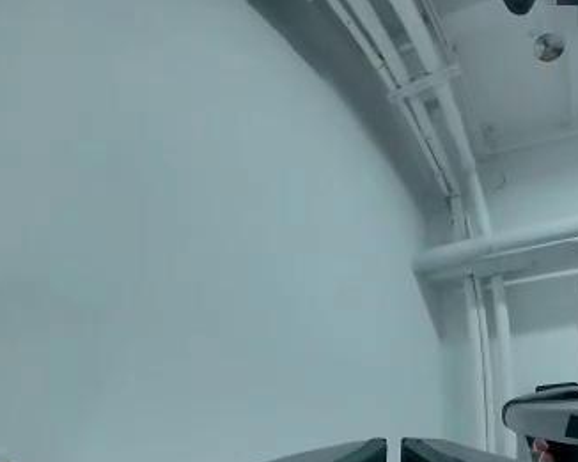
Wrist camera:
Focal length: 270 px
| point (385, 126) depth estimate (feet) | 7 |
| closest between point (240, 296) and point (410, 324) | point (240, 296) |
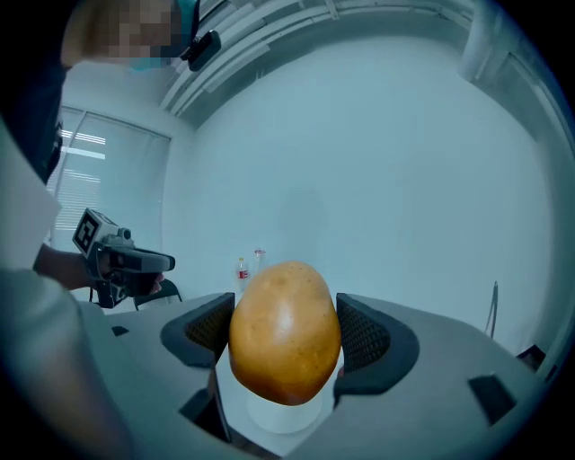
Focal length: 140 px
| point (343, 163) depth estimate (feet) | 2 |
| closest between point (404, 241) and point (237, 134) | point (404, 241) |
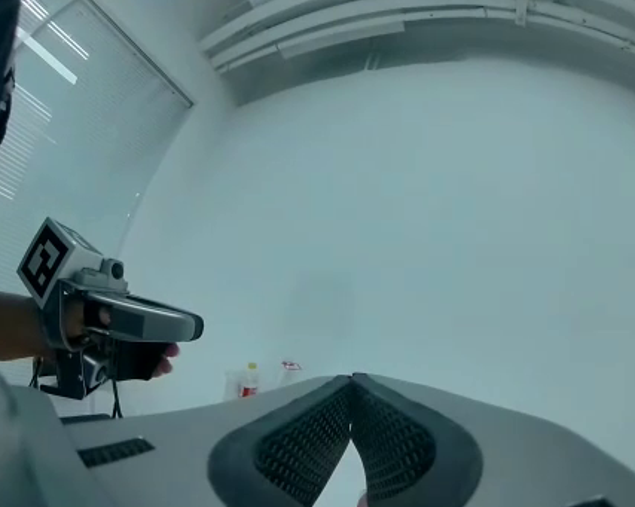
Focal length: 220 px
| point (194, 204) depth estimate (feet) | 5 |
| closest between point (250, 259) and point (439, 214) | point (439, 214) |
